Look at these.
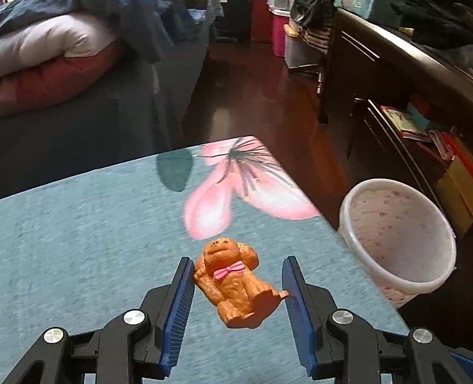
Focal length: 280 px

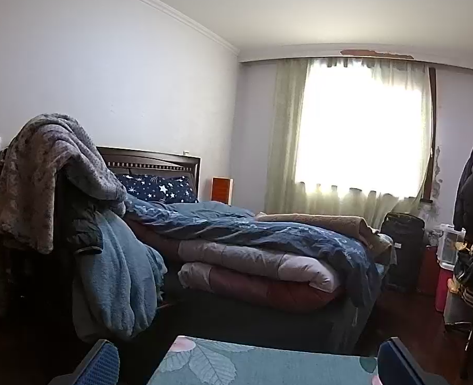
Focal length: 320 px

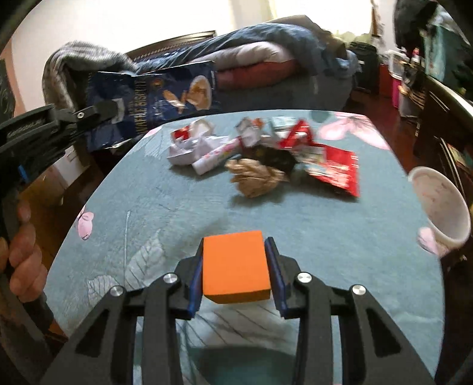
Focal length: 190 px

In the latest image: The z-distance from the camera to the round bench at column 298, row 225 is 18 cm.
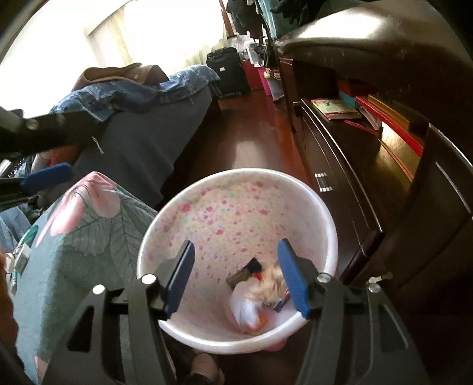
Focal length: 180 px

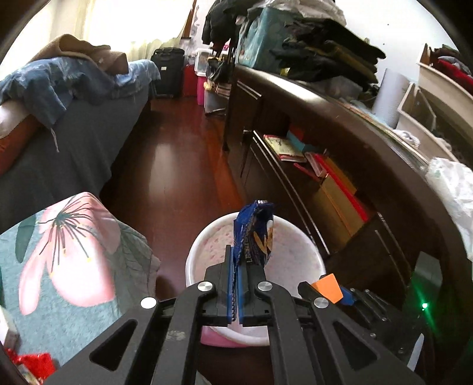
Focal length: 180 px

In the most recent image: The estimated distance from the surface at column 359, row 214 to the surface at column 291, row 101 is 36 cm.
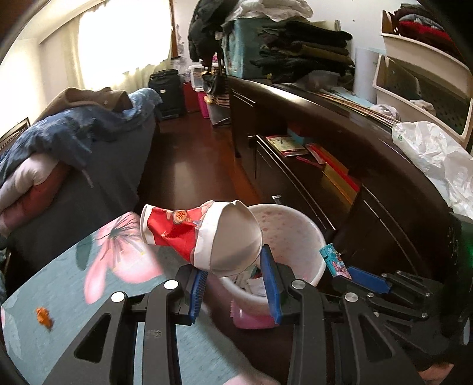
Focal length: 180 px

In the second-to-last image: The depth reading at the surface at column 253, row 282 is 9 cm.
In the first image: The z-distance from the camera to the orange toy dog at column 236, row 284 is 10 cm.
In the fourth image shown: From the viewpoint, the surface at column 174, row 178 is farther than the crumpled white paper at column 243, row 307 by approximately 71 cm.
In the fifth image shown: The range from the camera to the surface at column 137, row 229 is 74 cm.
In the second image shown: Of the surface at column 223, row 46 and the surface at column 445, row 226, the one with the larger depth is the surface at column 223, row 46.
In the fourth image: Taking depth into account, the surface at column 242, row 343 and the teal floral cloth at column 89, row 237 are 22 cm apart.
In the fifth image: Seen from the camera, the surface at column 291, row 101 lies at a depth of 45 cm.
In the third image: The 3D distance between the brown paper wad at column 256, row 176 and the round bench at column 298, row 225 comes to 7 cm.
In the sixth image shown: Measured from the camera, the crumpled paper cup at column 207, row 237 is 9 cm away.
